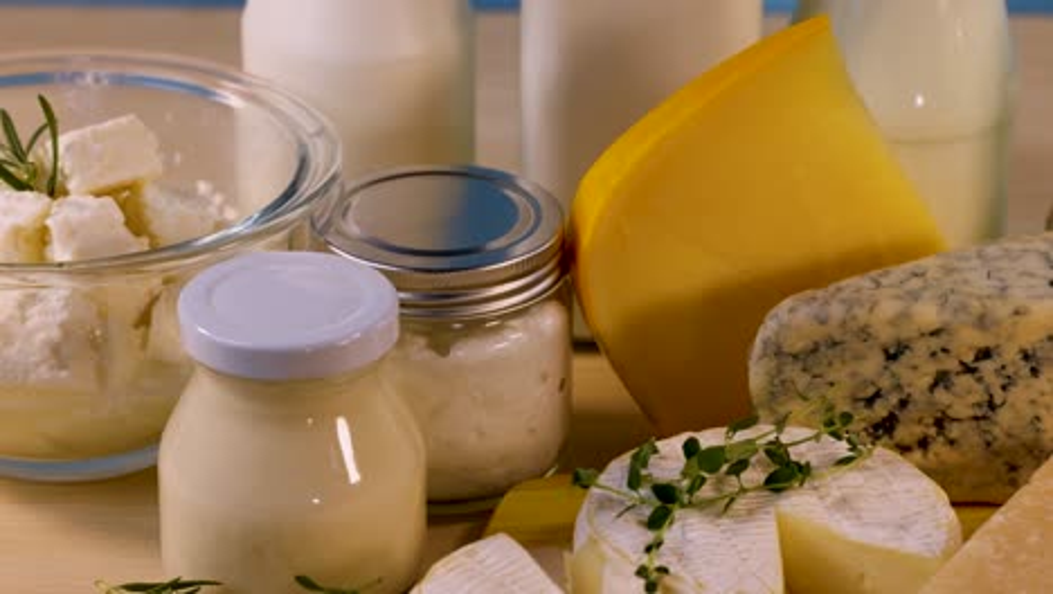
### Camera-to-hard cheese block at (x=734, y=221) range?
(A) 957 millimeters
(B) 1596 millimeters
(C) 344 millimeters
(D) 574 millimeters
A

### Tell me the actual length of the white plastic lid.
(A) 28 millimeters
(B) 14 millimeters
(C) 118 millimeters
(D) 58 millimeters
D

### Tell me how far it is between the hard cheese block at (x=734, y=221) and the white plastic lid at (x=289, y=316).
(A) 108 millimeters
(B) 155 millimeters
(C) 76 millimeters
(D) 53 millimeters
B

